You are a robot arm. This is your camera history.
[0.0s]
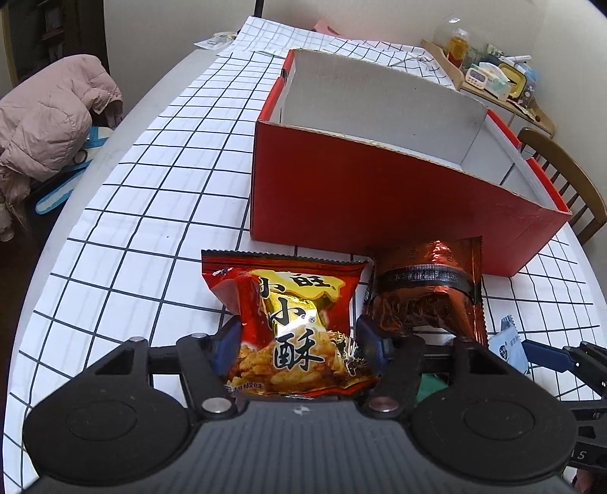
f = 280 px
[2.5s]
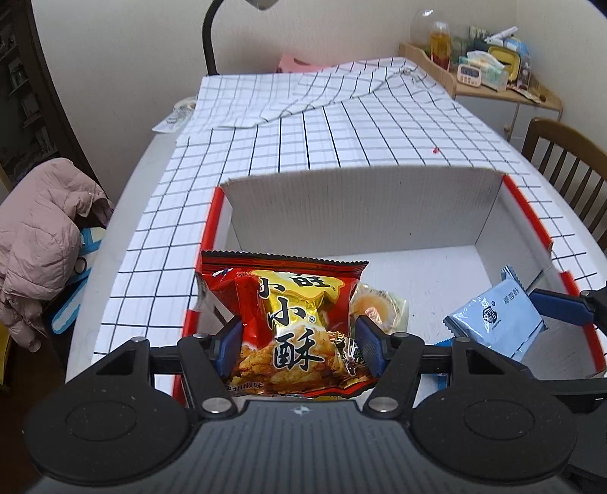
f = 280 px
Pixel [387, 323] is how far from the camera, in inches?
Approx. 8.5 inches
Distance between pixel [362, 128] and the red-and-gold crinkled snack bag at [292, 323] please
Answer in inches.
Approx. 18.7 inches
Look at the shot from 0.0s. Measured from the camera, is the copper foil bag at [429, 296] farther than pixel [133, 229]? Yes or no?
No
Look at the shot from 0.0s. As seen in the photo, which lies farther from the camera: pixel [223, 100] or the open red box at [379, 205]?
Pixel [223, 100]
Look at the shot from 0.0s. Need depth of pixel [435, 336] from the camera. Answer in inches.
Approx. 7.8 inches
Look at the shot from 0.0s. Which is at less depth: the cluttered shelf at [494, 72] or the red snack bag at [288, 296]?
The red snack bag
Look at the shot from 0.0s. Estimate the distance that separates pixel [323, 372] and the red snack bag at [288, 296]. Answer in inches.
Approx. 1.5 inches
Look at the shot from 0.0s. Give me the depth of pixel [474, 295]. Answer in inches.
Approx. 6.1 inches
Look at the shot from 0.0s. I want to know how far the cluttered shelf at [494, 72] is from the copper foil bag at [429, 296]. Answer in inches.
Approx. 41.8 inches
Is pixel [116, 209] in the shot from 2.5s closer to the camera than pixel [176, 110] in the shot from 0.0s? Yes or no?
No
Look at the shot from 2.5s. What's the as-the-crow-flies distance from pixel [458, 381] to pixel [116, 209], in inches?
Approx. 20.1 inches
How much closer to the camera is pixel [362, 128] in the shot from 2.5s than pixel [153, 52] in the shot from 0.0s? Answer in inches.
11.0 inches
